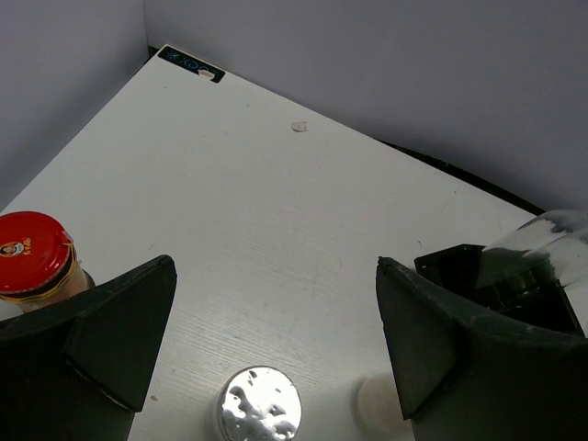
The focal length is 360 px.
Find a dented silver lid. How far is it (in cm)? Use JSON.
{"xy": [258, 404], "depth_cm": 24.5}
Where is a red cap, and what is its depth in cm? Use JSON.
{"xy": [35, 243], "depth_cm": 27.0}
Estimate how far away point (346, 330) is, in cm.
44.6
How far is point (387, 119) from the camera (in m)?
0.630
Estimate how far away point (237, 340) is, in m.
0.407
